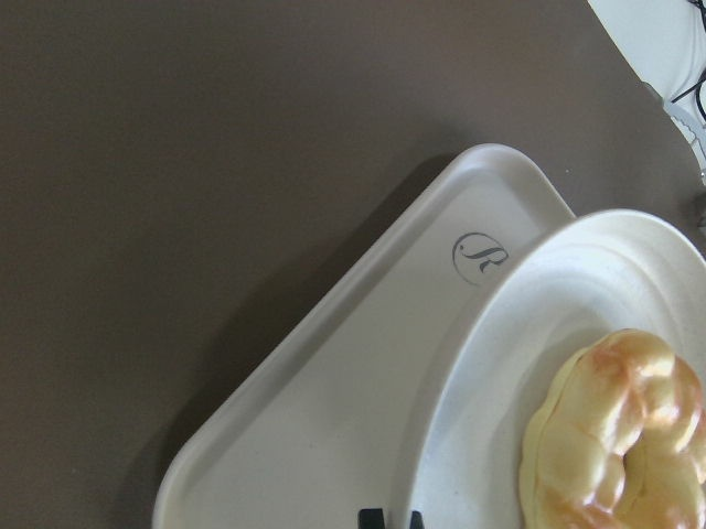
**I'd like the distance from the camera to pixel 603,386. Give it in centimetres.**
18.4 centimetres.

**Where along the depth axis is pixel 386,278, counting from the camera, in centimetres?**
22.6 centimetres.

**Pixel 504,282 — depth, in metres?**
0.185 metres.

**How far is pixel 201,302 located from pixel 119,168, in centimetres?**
5.6 centimetres.

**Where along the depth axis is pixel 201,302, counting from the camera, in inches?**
7.5 inches.

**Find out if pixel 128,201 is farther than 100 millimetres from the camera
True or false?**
True.

